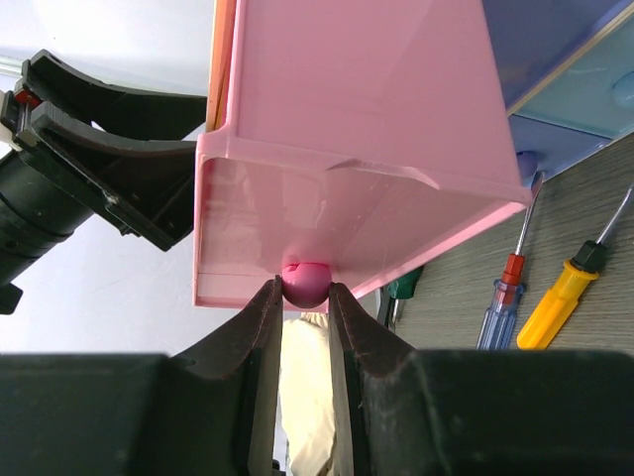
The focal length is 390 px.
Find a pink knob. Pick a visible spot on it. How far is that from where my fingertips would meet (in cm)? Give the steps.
Where the fingertips would meet: at (306, 289), depth ≈ 14.9 cm
Pink knob: at (307, 282), depth ≈ 13.7 cm
Ahead = object depth − fingertip depth = 13.7 − 14.9 = -1.2 cm
Right of the fingertips ≈ 0.1 cm
Down from the fingertips ≈ -0.4 cm
Total distance = √(ahead² + right² + down²) = √((-1.2)² + 0.1² + (-0.4)²) = 1.3 cm
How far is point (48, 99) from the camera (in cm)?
23.3
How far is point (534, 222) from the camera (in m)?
0.29
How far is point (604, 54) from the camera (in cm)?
17.7
